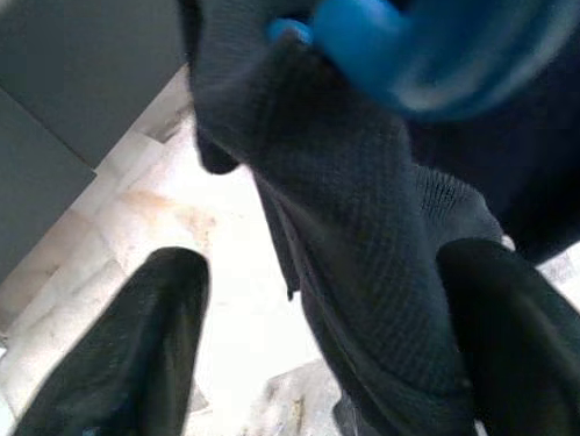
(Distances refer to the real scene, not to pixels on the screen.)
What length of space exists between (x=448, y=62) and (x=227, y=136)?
3.1 centimetres

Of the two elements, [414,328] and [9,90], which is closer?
[414,328]

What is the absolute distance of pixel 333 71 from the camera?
64mm

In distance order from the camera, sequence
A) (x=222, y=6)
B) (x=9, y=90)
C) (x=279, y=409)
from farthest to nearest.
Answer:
1. (x=279, y=409)
2. (x=9, y=90)
3. (x=222, y=6)

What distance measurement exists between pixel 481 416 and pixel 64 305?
96.5 cm

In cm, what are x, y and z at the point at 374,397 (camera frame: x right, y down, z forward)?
(1.4, 3.0, 7.8)

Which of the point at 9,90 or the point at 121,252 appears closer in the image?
the point at 9,90

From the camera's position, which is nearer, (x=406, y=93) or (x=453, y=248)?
(x=406, y=93)

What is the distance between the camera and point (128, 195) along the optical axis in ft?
3.191

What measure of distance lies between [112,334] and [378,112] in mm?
49

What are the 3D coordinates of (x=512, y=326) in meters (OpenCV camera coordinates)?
(0.034, 0.016, 0.071)

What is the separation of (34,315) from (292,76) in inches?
39.82

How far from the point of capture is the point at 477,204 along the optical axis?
0.127 meters

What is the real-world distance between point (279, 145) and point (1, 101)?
0.635 m

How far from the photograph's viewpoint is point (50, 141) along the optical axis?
66.2 centimetres

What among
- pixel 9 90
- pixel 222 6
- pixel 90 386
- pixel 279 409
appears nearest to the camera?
pixel 90 386

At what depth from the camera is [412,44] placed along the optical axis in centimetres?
6.2

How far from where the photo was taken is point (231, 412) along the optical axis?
775mm

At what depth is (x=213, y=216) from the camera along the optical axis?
36.07 inches

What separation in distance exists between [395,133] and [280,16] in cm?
3.7

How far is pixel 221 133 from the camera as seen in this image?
0.219 feet

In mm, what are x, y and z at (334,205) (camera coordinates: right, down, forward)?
(6, -2, 63)

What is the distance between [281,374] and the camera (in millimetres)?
779
